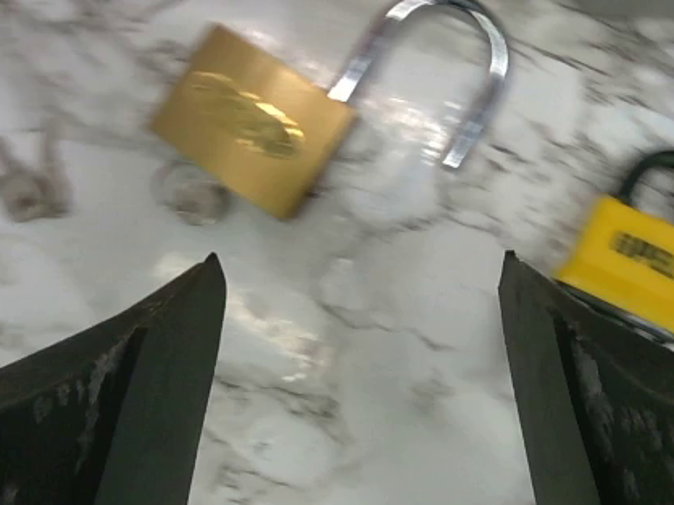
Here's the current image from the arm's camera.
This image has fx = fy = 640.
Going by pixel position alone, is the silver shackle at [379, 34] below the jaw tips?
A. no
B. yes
A
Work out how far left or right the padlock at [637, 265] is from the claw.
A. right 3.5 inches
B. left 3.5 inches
A
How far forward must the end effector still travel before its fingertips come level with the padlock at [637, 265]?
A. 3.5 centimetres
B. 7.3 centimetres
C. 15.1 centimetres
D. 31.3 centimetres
A
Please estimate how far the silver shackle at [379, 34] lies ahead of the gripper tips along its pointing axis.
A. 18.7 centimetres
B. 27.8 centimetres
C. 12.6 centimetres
C
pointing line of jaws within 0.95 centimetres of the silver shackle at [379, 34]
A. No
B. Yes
A
